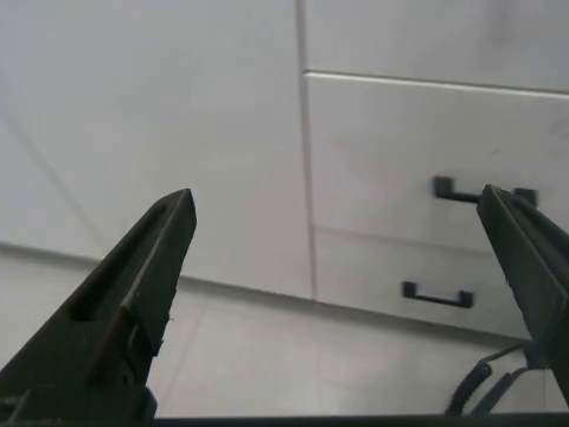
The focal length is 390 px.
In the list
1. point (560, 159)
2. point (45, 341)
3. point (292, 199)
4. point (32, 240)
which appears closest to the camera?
point (45, 341)

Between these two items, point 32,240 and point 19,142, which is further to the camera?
point 32,240

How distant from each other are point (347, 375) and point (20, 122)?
0.662 metres

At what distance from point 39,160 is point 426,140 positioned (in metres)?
0.494

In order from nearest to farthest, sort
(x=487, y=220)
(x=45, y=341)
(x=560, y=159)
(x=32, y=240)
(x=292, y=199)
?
(x=45, y=341) → (x=487, y=220) → (x=560, y=159) → (x=292, y=199) → (x=32, y=240)

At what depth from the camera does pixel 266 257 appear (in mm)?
589

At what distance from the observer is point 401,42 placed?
303 millimetres

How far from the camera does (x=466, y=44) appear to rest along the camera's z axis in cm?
29.1

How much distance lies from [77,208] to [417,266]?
515 millimetres

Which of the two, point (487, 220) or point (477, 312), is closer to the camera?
point (487, 220)

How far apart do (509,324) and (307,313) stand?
0.391 m

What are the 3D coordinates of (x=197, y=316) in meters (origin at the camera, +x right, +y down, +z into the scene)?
(-0.191, 0.228, 0.864)

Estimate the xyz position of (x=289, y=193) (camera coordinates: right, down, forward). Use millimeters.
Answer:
(8, -23, 467)

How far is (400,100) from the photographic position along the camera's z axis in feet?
1.114

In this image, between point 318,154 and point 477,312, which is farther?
point 477,312

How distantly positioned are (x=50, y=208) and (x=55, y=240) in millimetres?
116

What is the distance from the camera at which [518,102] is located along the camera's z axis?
314 millimetres

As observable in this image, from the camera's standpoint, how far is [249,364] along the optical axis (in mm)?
792

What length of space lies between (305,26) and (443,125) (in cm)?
15.3

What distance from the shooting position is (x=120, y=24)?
1.146 feet

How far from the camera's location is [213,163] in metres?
0.459

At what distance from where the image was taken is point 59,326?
3.13 inches

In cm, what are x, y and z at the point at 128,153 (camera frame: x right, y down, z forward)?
(-18.8, -7.3, 48.1)
